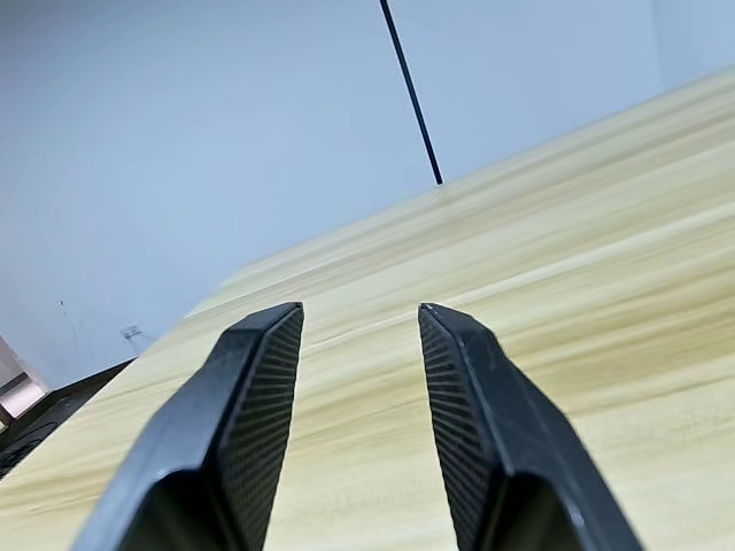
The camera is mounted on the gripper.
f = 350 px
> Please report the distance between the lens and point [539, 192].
18 inches
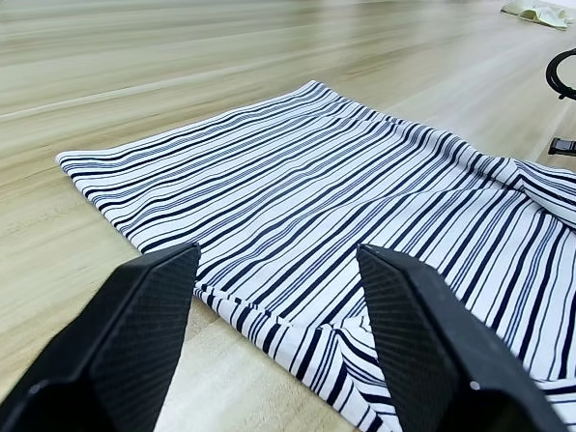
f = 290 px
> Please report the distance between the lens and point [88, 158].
9 inches
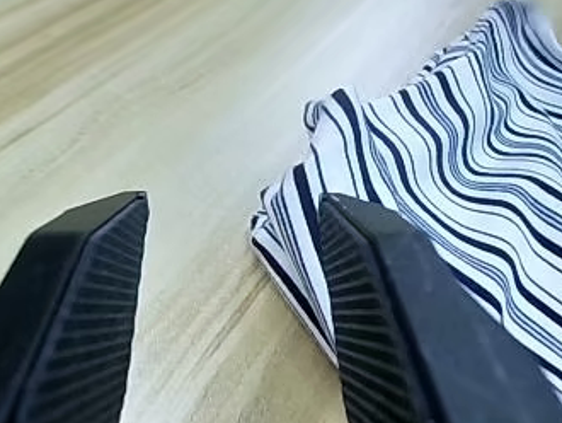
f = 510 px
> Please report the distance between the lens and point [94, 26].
10 inches
